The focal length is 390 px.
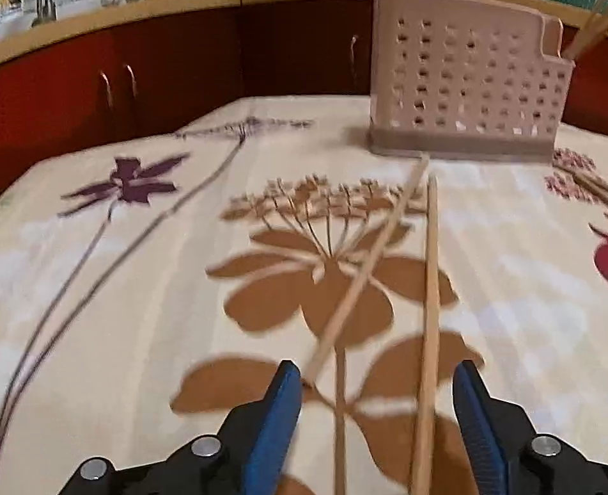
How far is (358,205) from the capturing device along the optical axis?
26.2cm

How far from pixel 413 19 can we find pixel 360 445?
0.942 ft

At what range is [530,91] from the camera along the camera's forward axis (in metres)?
0.283

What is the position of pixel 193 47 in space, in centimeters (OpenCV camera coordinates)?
(-26.7, -44.6, 79.0)

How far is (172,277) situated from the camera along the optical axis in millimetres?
212

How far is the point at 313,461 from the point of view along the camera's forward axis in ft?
0.401

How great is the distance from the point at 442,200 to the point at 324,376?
6.59 inches

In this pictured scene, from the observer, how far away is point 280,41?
86.0cm

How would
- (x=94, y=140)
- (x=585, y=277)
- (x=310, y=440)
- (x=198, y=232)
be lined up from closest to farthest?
(x=310, y=440) < (x=585, y=277) < (x=198, y=232) < (x=94, y=140)

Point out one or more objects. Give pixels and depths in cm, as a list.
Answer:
- perforated pink utensil holder (468, 78): 28.4 cm
- flower-print tablecloth (59, 308): 19.7 cm

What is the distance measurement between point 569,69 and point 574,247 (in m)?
0.182

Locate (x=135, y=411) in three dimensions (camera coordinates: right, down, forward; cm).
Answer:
(-7.2, 6.5, 14.3)

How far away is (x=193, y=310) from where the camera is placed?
190 mm

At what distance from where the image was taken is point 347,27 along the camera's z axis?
29.75 inches

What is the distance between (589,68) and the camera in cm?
53.2

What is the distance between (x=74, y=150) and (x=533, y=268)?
717 mm

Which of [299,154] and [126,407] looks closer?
[126,407]

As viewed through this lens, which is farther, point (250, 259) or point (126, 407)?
point (250, 259)
